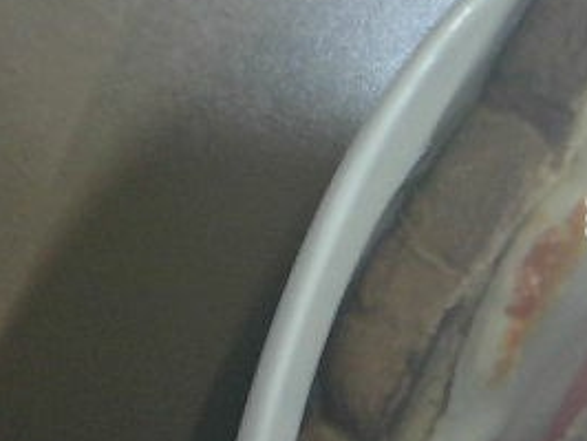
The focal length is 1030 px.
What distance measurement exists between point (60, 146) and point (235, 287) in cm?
4.8

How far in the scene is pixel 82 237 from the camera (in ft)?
0.483

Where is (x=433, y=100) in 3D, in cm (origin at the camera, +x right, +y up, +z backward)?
(2.1, 1.8, -15.8)

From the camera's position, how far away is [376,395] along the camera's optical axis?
162 millimetres

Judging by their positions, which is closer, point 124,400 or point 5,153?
point 5,153

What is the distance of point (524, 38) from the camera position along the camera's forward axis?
16.9cm

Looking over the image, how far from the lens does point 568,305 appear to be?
0.164 meters

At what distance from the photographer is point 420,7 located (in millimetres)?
205

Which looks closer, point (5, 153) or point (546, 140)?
point (5, 153)

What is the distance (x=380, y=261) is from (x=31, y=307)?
0.056 metres

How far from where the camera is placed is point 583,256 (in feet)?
0.542

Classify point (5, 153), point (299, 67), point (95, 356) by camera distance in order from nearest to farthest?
point (5, 153)
point (95, 356)
point (299, 67)

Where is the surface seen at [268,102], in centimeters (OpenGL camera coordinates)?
(-0.4, 2.0, -17.4)

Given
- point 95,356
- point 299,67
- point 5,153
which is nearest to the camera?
point 5,153

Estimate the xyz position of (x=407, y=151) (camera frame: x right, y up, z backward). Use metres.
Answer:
(0.017, 0.011, -0.159)

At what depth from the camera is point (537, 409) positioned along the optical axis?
0.532 feet

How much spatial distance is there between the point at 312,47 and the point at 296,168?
2.2 cm

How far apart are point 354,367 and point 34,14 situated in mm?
73

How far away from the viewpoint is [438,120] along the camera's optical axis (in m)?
0.163

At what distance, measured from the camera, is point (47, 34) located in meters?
0.134

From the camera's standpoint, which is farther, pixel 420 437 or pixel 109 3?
pixel 420 437

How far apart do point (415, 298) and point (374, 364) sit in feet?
0.039

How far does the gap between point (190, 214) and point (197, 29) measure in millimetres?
30
